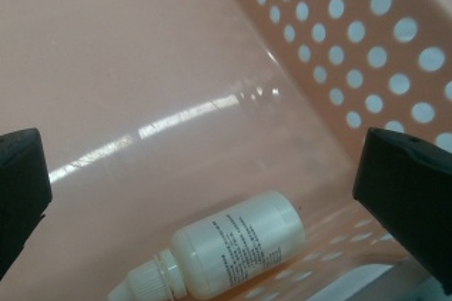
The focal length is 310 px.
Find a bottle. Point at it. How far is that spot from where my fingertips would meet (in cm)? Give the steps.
Where the fingertips would meet: pixel (200, 145), depth ≈ 10.8 cm
Bottle: pixel (234, 244), depth ≈ 12.4 cm
Forward = object depth − fingertip depth = 12.4 − 10.8 = 1.6 cm
Right of the fingertips ≈ 1.4 cm
Down from the fingertips ≈ 3.9 cm
Straight-line distance = √(forward² + right² + down²) = √(1.6² + 1.4² + 3.9²) = 4.4 cm
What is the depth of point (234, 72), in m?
0.188
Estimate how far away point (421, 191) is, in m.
0.067
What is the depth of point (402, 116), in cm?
13.4
